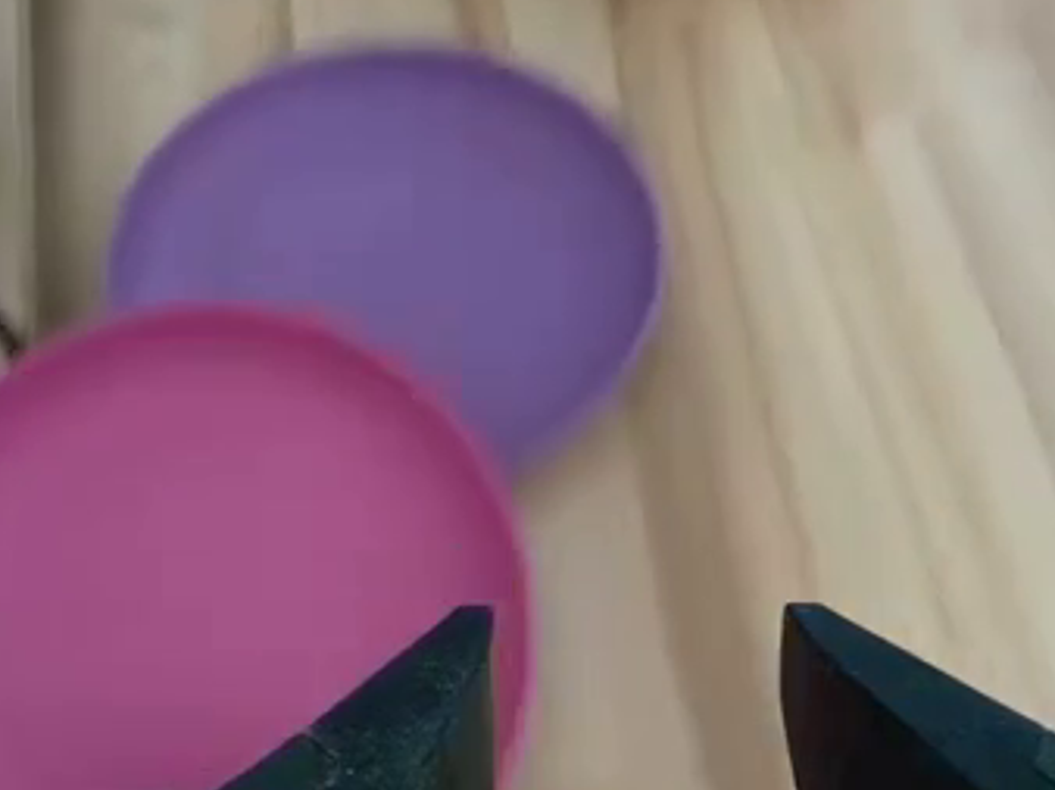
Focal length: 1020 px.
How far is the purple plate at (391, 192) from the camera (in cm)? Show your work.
Real size ≈ 19.4 cm
Opposite edges: (177, 133), (652, 324)
Size in pixels = √((652 − 177)² + (324 − 133)²) = 512 px
Depth = focal length × real size ÷ size in pixels = 1020 × 19.4 ÷ 512 = 38.6 cm
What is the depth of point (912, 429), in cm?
35.6
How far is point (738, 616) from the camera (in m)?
0.325
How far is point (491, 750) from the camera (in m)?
0.097
